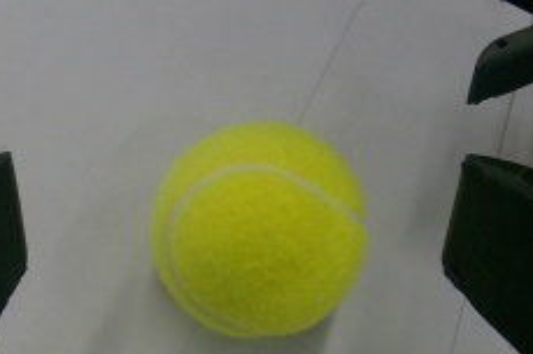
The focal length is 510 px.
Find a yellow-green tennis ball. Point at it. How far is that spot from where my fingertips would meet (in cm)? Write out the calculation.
Where the fingertips would meet: at (224, 201), depth ≈ 10.8 cm
Yellow-green tennis ball: at (259, 231), depth ≈ 13.1 cm
Forward = object depth - fingertip depth = 13.1 - 10.8 = 2.3 cm
Right of the fingertips ≈ 1.0 cm
Down from the fingertips ≈ 0.7 cm
Straight-line distance = sqrt(forward^2 + right^2 + down^2) = sqrt(2.3^2 + 1.0^2 + 0.7^2) = 2.6 cm
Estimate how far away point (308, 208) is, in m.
0.13
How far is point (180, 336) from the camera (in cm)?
17.7
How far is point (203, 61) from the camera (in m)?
0.23
